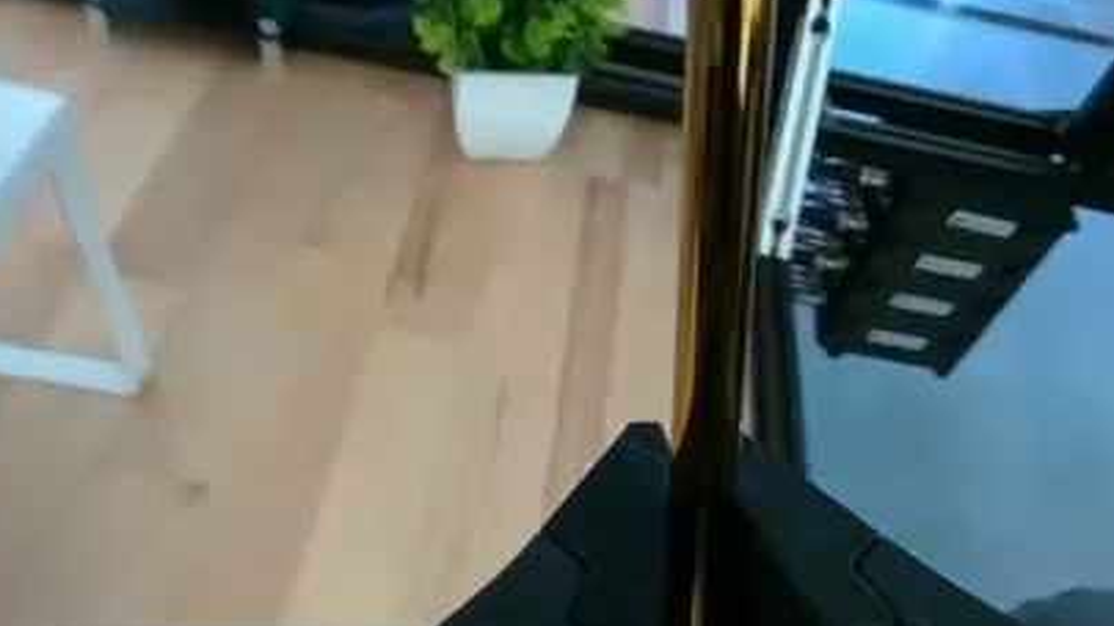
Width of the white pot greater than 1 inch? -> Yes
